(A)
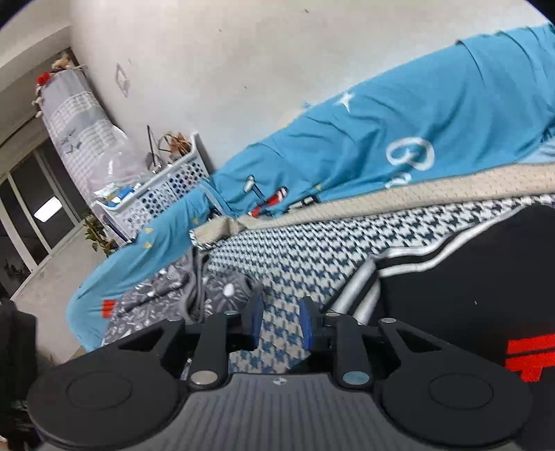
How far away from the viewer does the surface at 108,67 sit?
approx. 36.5 in
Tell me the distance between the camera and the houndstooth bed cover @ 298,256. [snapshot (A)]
approx. 15.3 in
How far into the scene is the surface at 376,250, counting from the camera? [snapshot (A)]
approx. 11.3 in
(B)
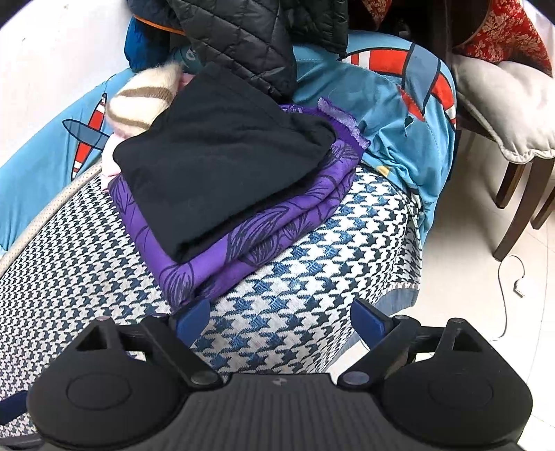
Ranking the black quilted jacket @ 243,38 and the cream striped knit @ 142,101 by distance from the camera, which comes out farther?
the cream striped knit
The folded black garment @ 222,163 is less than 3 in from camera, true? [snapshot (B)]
no
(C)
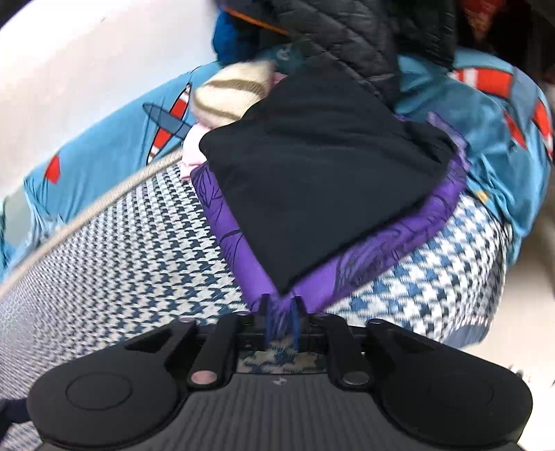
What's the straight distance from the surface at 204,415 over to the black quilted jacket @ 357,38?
approx. 11.9 in
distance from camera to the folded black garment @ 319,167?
approx. 7.7 in
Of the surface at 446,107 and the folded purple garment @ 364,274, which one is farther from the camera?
the surface at 446,107
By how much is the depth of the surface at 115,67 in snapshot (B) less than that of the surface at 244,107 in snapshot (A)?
8.8 in
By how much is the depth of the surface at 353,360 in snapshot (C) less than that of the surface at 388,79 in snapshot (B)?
5.6 in
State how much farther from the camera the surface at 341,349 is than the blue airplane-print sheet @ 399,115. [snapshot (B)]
approx. 2.5 in
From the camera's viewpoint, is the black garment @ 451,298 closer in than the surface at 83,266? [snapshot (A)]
yes
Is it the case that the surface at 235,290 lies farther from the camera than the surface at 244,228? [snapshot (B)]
yes
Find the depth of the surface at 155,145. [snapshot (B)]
approx. 9.8 in
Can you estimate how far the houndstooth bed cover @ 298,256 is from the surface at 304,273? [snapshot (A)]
approx. 1.9 in
